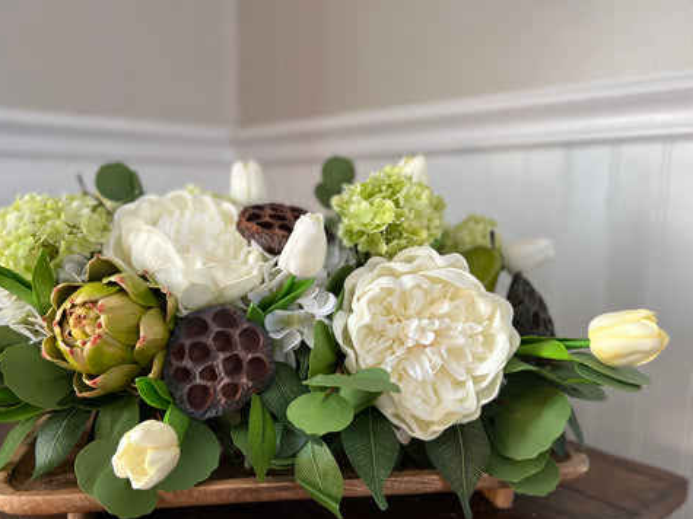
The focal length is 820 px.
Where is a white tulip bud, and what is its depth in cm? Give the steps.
Pixel: (626, 337)
Endpoints: (590, 338), (667, 337)
Size in pixels = sqrt((667 - 590)^2 + (338 - 337)^2) = 77 px
True size: about 5.8 cm
Distance from the camera = focal length * true size / size in pixels = 820 * 5.8 / 77 = 61.8 cm
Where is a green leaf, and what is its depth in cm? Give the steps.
Pixel: (372, 451)
Endpoints: (365, 410), (382, 509)
Size in pixels = sqrt((382 - 365)^2 + (509 - 410)^2) = 100 px
True size: about 7.8 cm
Distance from the camera = focal length * true size / size in pixels = 820 * 7.8 / 100 = 64.0 cm
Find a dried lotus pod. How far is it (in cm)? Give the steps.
Pixel: (216, 362)
Endpoints: (178, 407), (251, 321)
Size in pixels = sqrt((251 - 178)^2 + (407 - 321)^2) = 113 px
True size: about 8.7 cm
Distance from the camera = focal length * true size / size in pixels = 820 * 8.7 / 113 = 63.1 cm
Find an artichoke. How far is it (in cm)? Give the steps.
Pixel: (108, 328)
Endpoints: (66, 368), (156, 286)
Size in pixels = sqrt((156 - 66)^2 + (368 - 286)^2) = 122 px
True size: about 9.3 cm
Distance from the camera = focal length * true size / size in pixels = 820 * 9.3 / 122 = 62.5 cm
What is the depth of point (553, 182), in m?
0.97
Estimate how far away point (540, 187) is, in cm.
98.3
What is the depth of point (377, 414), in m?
0.66
